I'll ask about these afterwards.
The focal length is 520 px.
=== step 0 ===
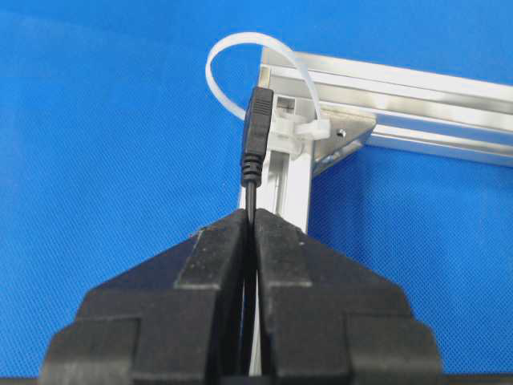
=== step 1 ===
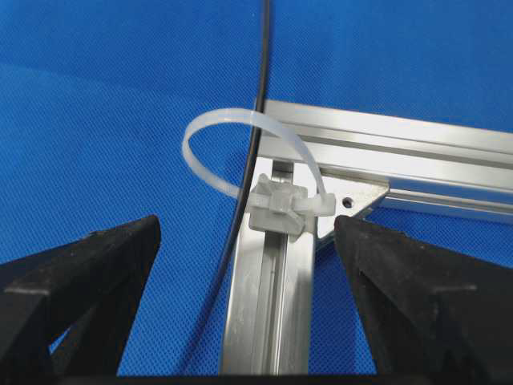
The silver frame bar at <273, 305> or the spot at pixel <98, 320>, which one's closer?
the spot at pixel <98, 320>

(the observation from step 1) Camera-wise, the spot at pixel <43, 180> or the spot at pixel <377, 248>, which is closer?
the spot at pixel <377, 248>

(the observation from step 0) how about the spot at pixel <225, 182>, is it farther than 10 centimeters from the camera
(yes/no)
yes

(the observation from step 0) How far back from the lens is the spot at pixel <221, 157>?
~24.7 centimeters

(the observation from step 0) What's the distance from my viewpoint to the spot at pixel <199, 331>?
~8.3 centimeters

